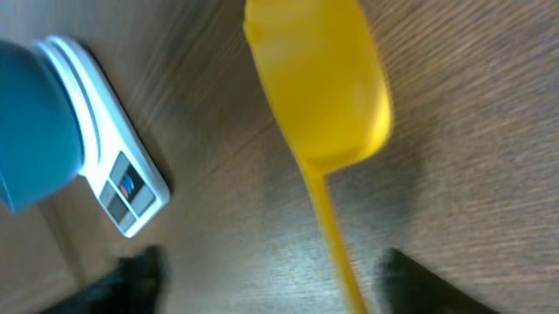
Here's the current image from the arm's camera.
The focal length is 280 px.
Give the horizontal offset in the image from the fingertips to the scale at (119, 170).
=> It comes to 6.3in left.
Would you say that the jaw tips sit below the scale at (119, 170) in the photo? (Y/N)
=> Y.
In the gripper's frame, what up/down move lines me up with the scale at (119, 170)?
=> Shift 2.3in down.
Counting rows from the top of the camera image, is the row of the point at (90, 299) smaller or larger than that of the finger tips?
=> The row number is larger for the point at (90, 299).
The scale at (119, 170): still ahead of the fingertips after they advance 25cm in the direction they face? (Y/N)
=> N
